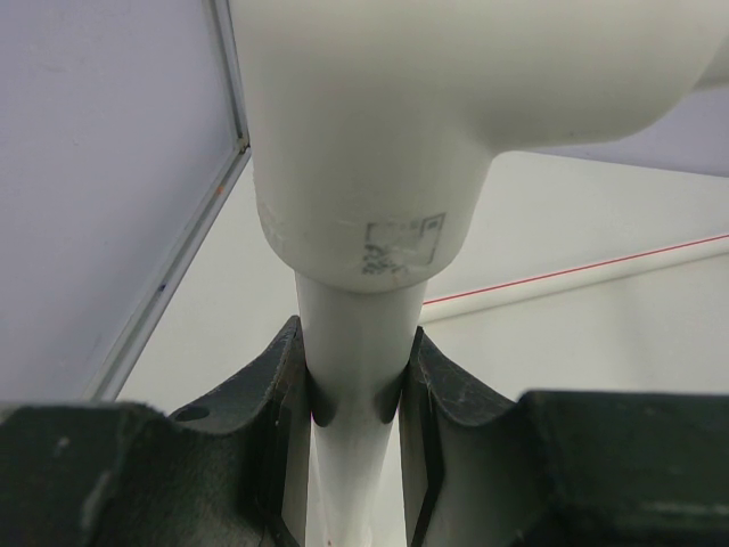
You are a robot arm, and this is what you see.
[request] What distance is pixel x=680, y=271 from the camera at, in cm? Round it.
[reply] Approximately 53 cm.
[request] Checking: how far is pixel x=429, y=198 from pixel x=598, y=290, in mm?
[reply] 509 mm
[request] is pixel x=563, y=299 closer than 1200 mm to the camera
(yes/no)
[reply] Yes.
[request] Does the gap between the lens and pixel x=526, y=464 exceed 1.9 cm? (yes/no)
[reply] Yes.
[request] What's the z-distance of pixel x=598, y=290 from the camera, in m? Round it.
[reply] The camera is 0.50 m from pixel x=598, y=290.
